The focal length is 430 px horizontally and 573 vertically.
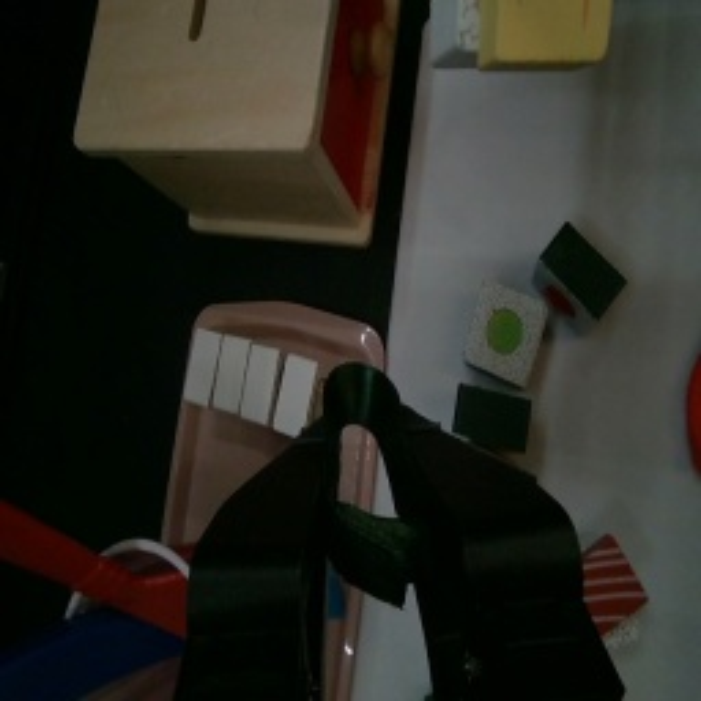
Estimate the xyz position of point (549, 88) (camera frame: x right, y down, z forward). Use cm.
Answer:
(11.7, -11.7, 25.1)

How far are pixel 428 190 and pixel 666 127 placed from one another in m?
0.129

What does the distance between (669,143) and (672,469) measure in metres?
0.130

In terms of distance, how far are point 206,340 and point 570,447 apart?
0.217 m

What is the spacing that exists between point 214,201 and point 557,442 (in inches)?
9.20

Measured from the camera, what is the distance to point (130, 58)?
0.739ft

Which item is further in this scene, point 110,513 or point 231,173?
point 110,513

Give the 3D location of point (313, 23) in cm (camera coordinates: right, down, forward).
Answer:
(-1.7, -11.2, 19.2)

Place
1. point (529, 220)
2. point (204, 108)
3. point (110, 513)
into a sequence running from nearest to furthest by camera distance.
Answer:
point (204, 108) → point (529, 220) → point (110, 513)

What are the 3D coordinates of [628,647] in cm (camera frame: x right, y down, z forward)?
(13.8, 11.0, 21.2)

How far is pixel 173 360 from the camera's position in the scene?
0.319 m

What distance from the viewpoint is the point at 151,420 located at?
1.049 feet

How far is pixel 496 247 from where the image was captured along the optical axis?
0.252m

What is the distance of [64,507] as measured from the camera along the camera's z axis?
1.111 ft

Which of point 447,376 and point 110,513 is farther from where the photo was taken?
point 110,513

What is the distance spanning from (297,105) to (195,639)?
16.9 cm

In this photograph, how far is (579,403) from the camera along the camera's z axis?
23.0 centimetres

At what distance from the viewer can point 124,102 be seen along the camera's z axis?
0.223 metres

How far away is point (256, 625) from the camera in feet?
0.228

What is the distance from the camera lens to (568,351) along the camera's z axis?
0.234m

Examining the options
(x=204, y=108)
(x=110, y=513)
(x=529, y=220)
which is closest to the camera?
(x=204, y=108)

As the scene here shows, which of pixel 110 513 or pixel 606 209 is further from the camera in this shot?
pixel 110 513

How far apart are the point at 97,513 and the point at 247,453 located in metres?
0.137
